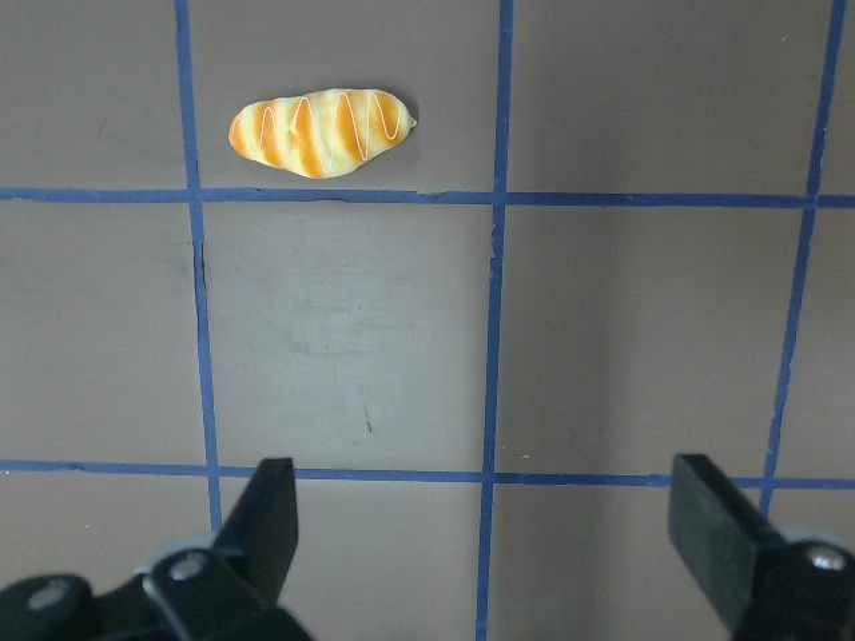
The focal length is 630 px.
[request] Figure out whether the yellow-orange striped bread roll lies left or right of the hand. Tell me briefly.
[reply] Looks like left.
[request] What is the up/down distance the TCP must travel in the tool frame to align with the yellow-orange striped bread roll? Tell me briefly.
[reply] 10.8 cm up.
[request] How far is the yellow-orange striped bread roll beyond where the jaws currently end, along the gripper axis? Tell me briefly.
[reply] 31.1 cm or so.
